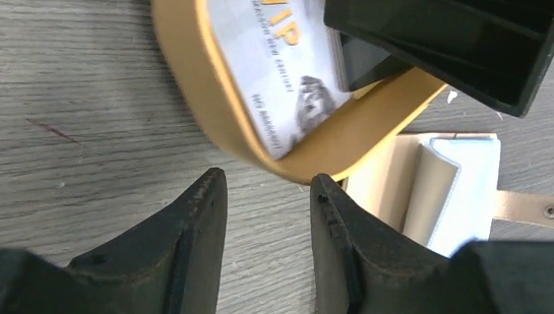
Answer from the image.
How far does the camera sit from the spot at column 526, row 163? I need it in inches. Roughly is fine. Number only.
14
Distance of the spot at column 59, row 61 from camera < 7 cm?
no
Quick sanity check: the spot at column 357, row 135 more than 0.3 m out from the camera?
no
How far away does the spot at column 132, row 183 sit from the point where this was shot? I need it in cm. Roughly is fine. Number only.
16
